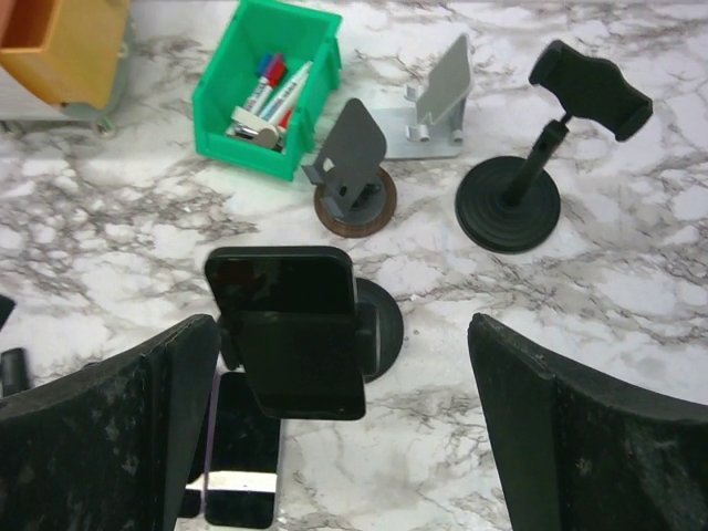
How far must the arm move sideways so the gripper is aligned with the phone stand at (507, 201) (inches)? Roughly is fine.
7 in to the right.
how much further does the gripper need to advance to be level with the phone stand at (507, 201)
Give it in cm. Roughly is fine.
27 cm more.
